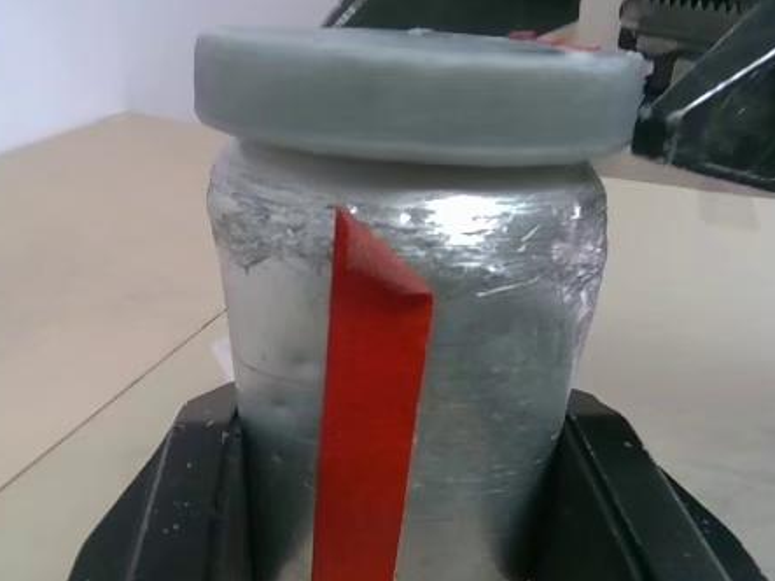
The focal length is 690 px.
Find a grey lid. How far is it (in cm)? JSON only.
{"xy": [404, 97], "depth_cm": 5.7}
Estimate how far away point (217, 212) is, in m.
0.071
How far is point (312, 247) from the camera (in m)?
0.063
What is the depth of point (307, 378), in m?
0.068
